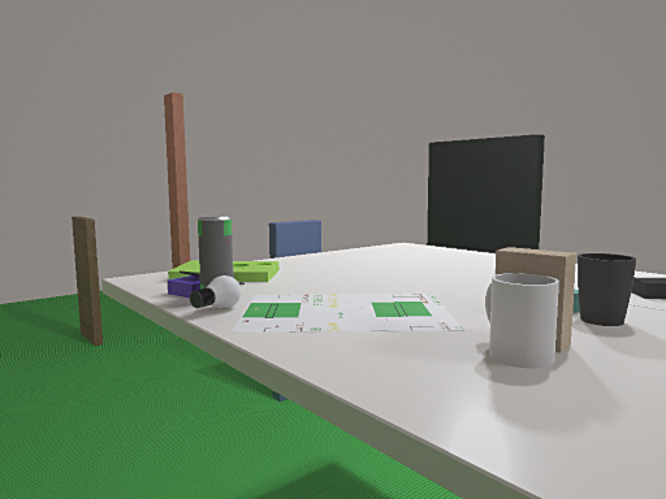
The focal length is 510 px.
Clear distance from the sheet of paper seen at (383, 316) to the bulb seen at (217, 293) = 1.5 cm
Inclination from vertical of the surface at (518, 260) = 1°
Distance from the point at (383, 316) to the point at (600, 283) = 28.4 cm
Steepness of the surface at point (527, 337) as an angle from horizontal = 90°
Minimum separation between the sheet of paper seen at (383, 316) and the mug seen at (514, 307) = 5.0 cm
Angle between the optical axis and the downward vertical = 82°
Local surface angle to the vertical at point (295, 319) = 90°
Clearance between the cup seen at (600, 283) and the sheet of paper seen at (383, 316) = 16.7 cm
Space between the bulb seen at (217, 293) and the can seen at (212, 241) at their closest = 2.1 cm
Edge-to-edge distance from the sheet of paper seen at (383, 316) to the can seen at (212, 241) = 3.1 cm
